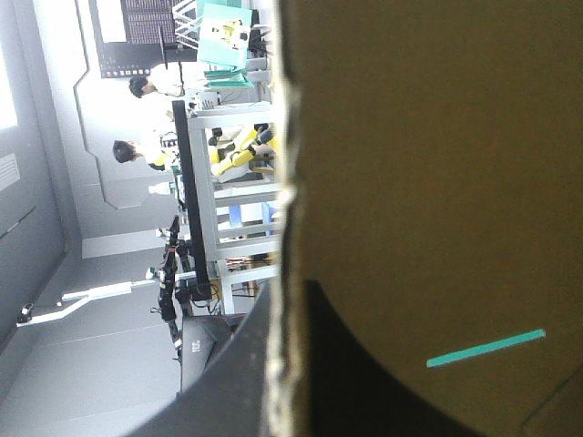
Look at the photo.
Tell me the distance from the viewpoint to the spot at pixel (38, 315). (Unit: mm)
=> approx. 2239mm
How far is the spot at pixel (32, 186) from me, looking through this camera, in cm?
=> approx. 488cm
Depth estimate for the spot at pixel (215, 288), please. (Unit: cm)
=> approx. 204cm
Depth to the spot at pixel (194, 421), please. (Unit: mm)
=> approx. 61mm
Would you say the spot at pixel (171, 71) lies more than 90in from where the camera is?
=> yes
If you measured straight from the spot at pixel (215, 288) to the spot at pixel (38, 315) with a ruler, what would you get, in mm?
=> approx. 933mm
